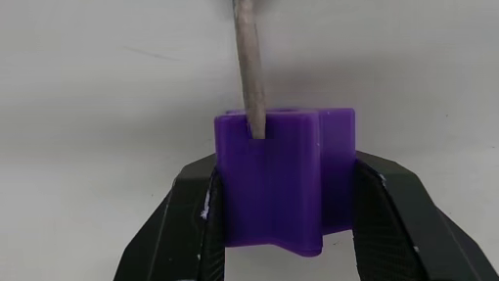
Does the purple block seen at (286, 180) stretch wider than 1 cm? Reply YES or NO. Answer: YES
